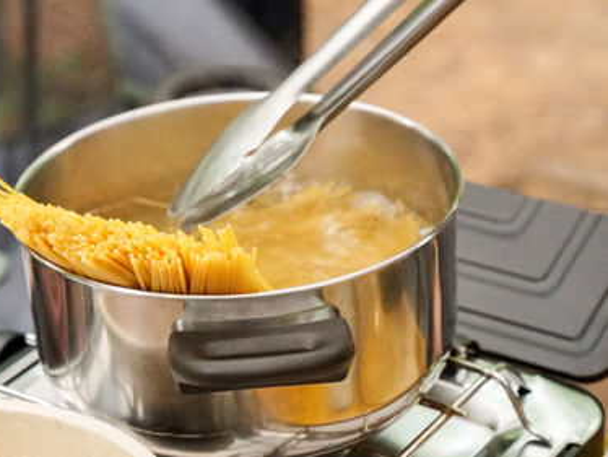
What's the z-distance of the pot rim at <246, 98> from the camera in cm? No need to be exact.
86 centimeters.
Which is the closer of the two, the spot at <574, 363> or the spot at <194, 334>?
The spot at <194, 334>.
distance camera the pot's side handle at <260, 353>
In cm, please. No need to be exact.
69 centimeters.
